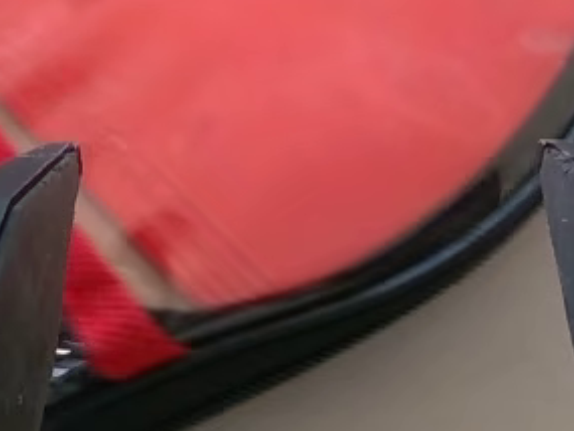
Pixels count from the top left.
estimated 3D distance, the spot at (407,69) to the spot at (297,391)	6.4 cm.
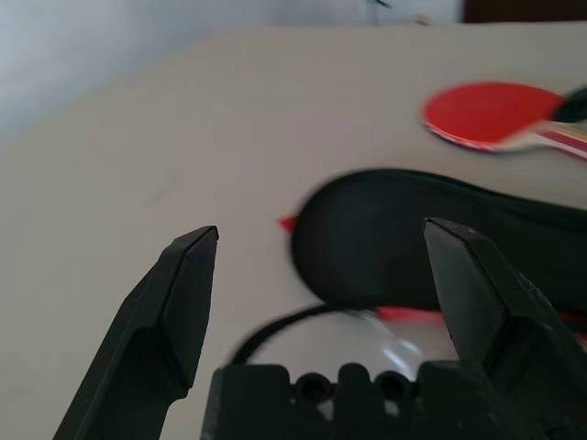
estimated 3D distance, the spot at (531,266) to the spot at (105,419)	32.5 cm.
